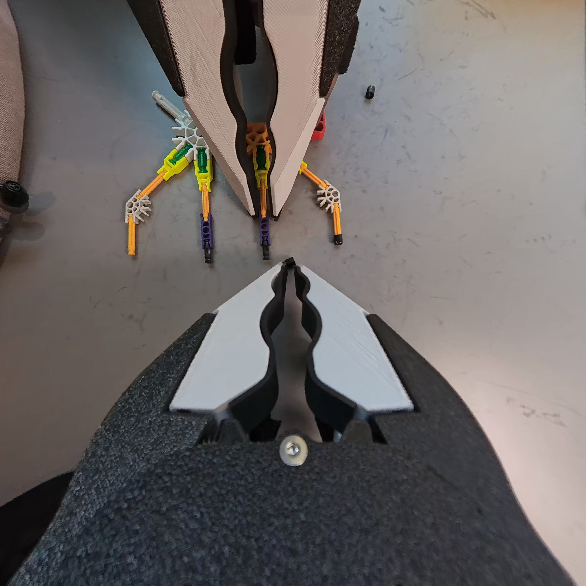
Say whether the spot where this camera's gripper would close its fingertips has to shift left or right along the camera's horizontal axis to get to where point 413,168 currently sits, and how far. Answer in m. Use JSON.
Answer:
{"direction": "right", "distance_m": 0.080}

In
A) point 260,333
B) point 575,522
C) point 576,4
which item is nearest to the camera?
point 260,333

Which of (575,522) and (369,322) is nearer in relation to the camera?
(369,322)

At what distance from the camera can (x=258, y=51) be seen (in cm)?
17.1

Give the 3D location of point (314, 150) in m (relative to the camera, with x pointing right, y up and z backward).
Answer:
(0.014, 0.095, -0.164)

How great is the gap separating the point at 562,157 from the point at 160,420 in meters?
0.268

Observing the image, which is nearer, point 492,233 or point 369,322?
point 369,322

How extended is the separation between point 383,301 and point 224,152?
12.3cm

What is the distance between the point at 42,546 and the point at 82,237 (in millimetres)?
165

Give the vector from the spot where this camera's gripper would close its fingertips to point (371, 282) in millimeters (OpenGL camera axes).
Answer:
(50, -8, -3)

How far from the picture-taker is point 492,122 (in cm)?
16.8

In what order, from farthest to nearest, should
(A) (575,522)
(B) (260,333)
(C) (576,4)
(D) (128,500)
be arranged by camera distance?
(C) (576,4) > (A) (575,522) > (B) (260,333) > (D) (128,500)

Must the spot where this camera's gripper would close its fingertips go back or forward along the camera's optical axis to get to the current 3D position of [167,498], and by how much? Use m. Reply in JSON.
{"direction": "back", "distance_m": 0.108}

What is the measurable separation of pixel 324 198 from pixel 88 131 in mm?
163

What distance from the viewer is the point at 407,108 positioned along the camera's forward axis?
0.551 feet

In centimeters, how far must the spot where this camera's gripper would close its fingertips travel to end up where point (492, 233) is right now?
13.2

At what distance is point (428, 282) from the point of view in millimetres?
156

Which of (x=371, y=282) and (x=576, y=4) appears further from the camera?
(x=576, y=4)

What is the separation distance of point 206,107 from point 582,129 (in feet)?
0.802

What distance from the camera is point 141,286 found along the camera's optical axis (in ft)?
0.504

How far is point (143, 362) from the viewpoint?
14.9 centimetres

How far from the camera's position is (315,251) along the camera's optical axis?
157mm

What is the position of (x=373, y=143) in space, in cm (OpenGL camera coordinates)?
(5.4, 10.0, -16.5)

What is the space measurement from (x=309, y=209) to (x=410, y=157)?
0.077 meters

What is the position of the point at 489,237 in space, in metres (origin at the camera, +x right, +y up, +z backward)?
(0.127, 0.036, -0.160)

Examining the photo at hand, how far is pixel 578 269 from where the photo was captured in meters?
0.158

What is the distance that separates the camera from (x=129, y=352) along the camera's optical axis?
0.149 metres
